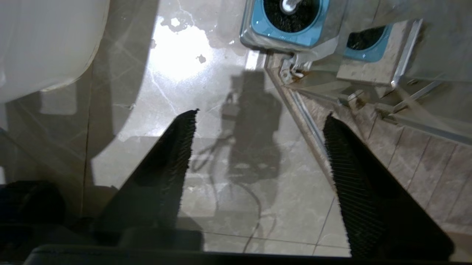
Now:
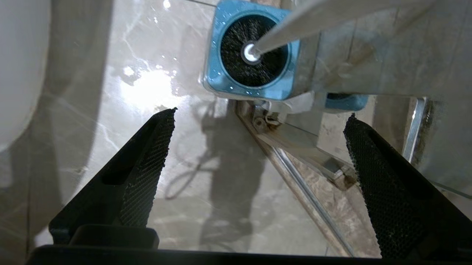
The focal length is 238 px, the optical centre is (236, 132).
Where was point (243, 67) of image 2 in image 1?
[280, 17]
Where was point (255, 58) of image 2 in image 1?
[291, 8]
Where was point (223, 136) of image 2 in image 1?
[251, 88]
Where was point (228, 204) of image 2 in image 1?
[250, 149]
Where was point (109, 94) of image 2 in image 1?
[157, 41]
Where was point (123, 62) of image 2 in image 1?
[171, 13]
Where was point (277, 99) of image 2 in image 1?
[306, 46]
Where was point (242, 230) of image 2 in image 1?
[260, 174]
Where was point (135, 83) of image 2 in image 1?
[179, 33]
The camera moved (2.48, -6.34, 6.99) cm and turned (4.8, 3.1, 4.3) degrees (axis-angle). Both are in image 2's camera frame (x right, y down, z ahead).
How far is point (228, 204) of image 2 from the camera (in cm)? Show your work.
Match in image 1: (250, 149)
Lens distortion: small
Without the rotation = (250, 149) rotated by (-4.8, -3.1, -4.3) degrees = (239, 169)
Shift in y = 169 − 204 = -35 px
Pixels from centre = 169 − 132 = 37 px
Depth = (focal length × move down − pixels from centre × move ahead) ÷ shift = (238 × (-6.34) − 37 × 6.99) ÷ (-35) = (-1508.92 − 258.63) ÷ (-35) = -1767.55 ÷ (-35) = 50.5 cm
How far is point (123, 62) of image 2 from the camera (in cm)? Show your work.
Match in image 1: (171, 13)
Lens distortion: small
Without the rotation = (171, 13) rotated by (-4.8, -3.1, -4.3) degrees = (152, 41)
Shift in x = 152 − 123 = 29 px
Pixels from centre = 152 − 236 = -84 px
Depth = (focal length × move right − pixels from centre × move ahead) ÷ shift = (238 × 2.48 − (-84) × 6.99) ÷ 29 = (590.24 − (-587.16)) ÷ 29 = 1177.4 ÷ 29 = 40.6 cm
